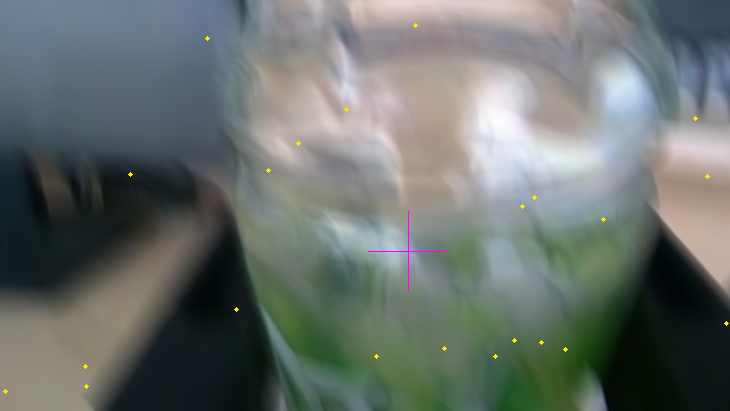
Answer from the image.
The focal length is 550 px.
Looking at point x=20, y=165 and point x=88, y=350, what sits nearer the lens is point x=88, y=350.
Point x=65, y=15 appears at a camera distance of 47.0 centimeters.
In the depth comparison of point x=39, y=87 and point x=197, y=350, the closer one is point x=197, y=350.
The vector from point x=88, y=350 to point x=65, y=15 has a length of 27.8 centimeters.
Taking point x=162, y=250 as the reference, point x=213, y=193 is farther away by 9.8 centimeters.
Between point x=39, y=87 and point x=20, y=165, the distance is 9.1 centimeters.
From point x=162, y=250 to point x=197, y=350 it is 50.3 centimeters.
